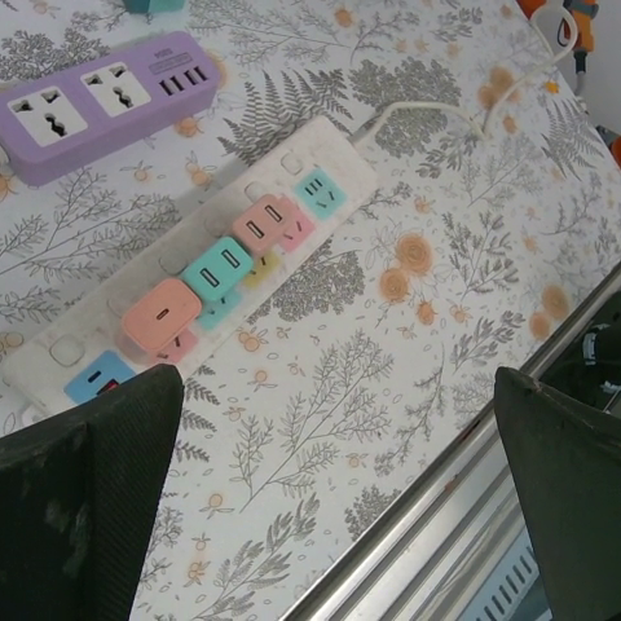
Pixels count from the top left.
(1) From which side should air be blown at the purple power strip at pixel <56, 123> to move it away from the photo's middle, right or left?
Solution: Right.
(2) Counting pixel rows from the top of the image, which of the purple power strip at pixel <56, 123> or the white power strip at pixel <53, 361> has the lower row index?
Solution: The purple power strip.
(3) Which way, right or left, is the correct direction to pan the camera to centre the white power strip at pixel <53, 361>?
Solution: Left.
